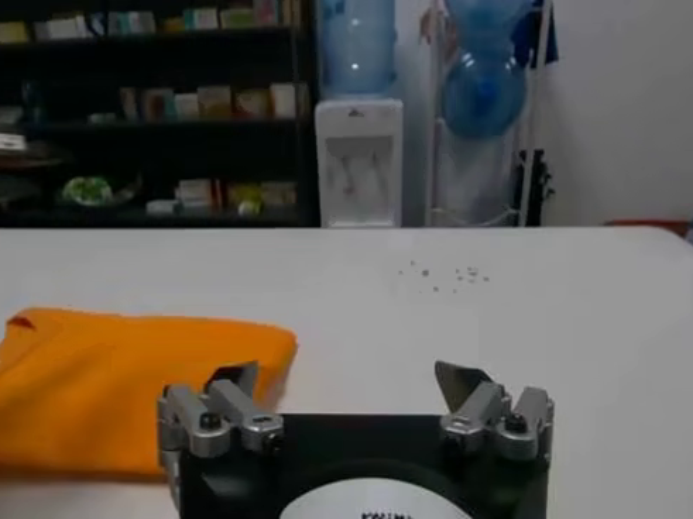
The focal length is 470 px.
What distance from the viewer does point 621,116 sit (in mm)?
1855

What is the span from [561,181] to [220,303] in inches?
73.63

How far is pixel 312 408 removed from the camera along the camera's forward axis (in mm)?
345

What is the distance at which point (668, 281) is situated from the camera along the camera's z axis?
0.481 meters

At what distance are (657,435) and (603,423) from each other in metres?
0.032

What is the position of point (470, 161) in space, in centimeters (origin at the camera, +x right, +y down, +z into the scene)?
(47.3, -37.5, 181.2)

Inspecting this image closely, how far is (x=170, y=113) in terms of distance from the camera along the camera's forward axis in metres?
1.932

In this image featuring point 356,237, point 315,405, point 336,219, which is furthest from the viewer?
point 336,219

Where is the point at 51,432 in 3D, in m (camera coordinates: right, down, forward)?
(-0.188, 0.110, 0.283)

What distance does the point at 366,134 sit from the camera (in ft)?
5.329

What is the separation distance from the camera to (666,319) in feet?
1.403

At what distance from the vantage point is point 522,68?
1.461m

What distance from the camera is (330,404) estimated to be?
35.0cm

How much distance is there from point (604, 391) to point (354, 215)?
4.733 feet

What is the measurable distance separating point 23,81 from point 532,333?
8.052ft

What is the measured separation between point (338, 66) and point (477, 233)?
1199 mm

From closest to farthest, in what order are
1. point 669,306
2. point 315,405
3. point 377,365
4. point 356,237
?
point 315,405 → point 377,365 → point 669,306 → point 356,237

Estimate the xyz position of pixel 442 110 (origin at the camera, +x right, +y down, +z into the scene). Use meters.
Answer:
(0.333, -0.520, 1.649)

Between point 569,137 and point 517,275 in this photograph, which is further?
point 569,137

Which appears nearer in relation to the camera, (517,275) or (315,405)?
(315,405)

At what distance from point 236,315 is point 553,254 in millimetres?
361

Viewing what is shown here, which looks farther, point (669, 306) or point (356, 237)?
point (356, 237)

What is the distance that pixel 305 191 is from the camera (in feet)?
6.129
